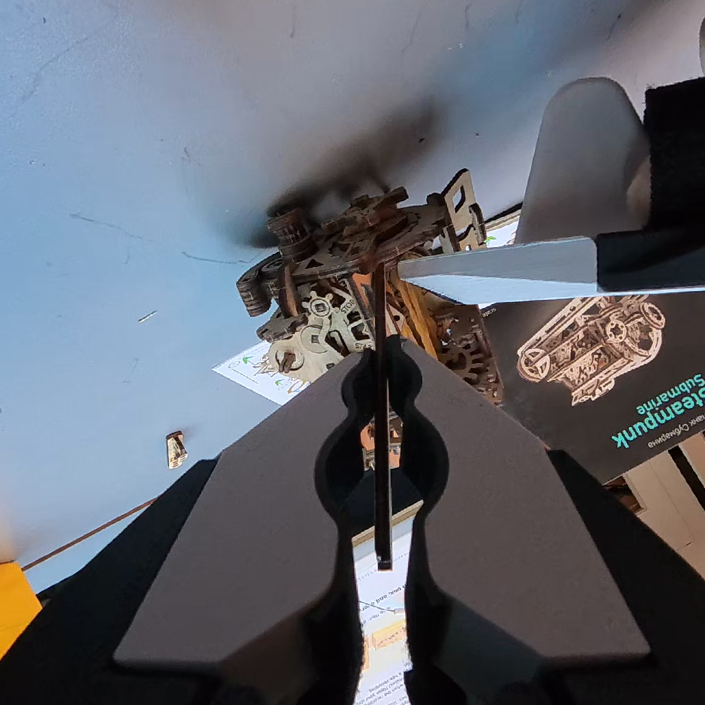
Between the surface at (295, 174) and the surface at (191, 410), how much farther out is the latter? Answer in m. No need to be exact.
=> 0.15 m farther.
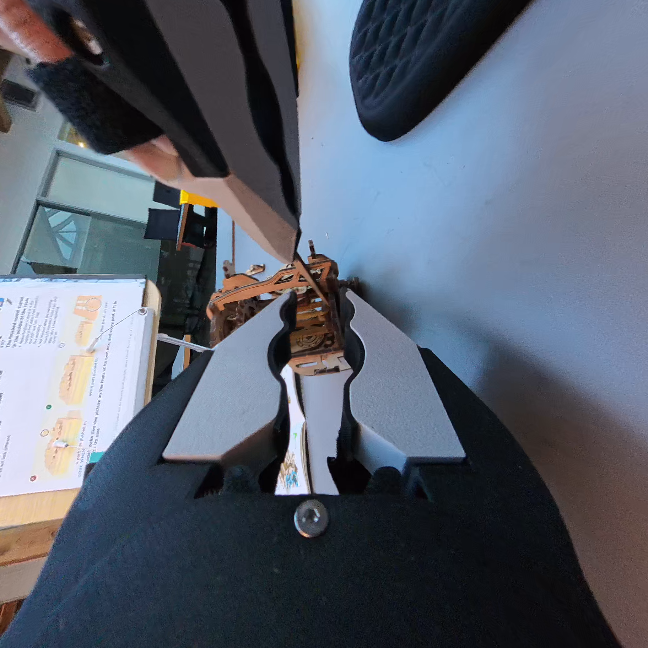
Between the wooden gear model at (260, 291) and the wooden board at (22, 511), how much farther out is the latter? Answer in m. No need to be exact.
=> 0.18 m farther.
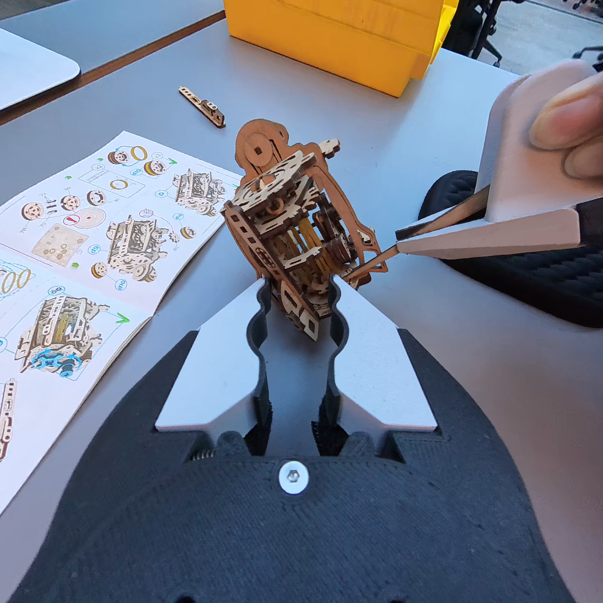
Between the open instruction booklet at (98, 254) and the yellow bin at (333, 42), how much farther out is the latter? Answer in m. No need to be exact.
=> 0.14 m farther.
